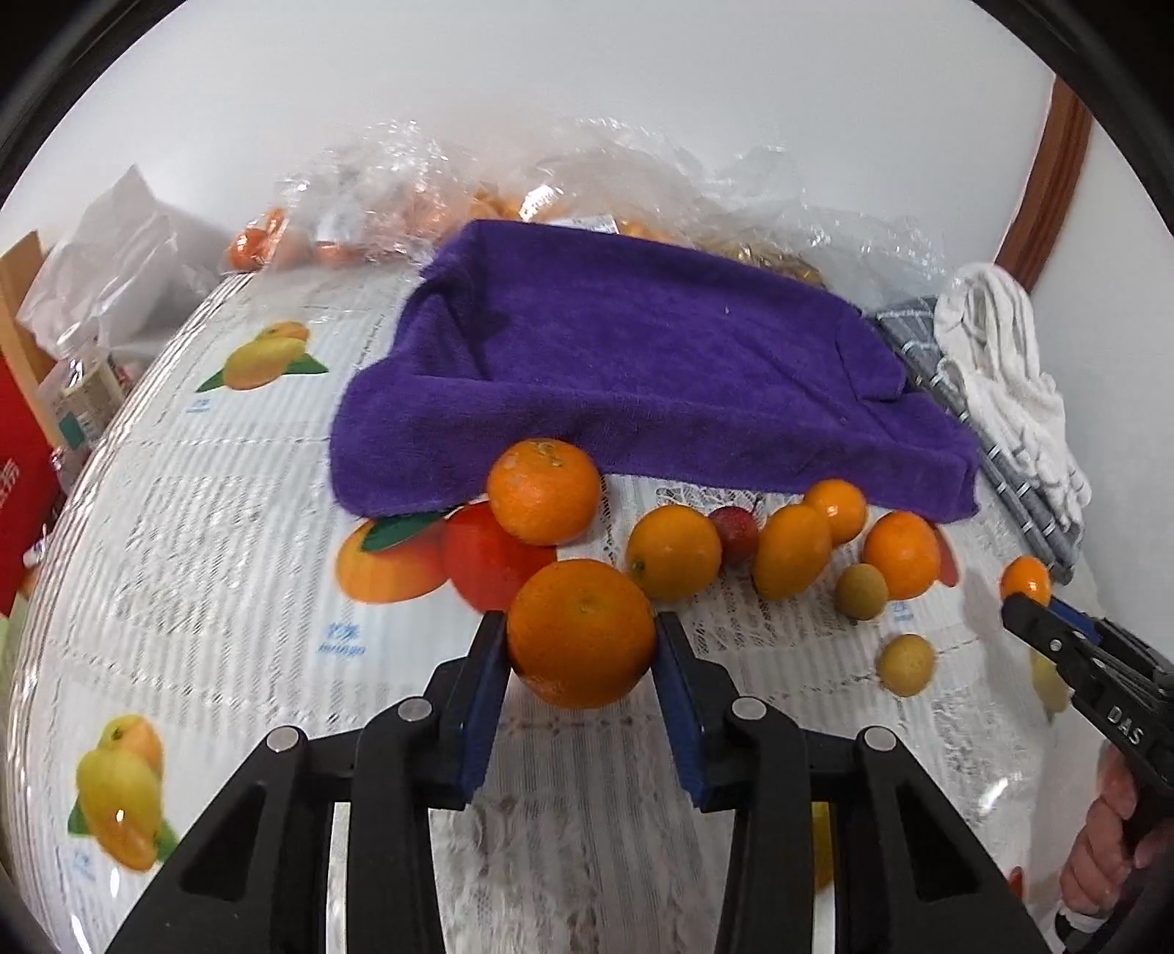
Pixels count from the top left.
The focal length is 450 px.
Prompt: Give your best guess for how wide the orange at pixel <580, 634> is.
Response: 36 mm

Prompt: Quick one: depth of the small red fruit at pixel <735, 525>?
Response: 167 mm

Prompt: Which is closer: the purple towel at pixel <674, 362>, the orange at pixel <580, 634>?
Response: the orange

